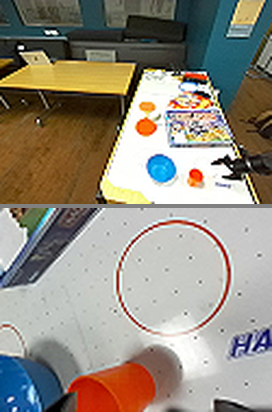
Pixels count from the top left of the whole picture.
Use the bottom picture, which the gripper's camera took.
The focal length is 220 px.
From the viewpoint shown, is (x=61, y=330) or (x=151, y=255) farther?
(x=61, y=330)

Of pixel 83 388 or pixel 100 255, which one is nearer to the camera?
pixel 83 388

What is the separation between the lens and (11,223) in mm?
270

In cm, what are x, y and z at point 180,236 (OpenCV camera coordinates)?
(4.5, -7.6, 23.1)

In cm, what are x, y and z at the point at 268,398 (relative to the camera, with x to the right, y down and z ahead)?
(11.3, 7.6, 20.3)

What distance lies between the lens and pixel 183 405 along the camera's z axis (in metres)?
0.24

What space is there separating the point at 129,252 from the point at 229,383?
17.3 centimetres

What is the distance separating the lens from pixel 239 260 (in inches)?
8.12

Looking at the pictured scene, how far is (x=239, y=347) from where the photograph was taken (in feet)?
0.69

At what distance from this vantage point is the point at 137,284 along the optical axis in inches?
10.27

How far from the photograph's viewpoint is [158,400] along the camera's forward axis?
256mm

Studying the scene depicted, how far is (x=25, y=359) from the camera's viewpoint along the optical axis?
0.30 meters

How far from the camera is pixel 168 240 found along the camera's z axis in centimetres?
23.7

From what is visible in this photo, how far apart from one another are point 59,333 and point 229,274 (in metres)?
0.25

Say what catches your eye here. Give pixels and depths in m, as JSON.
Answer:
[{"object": "tabletop", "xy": [173, 277], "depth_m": 0.238}, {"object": "red-orange bowl", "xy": [115, 391], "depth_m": 0.192}]

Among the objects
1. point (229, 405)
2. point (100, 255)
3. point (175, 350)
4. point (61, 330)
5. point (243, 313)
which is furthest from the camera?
point (61, 330)

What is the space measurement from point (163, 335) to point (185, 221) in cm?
12.1

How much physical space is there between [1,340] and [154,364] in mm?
340
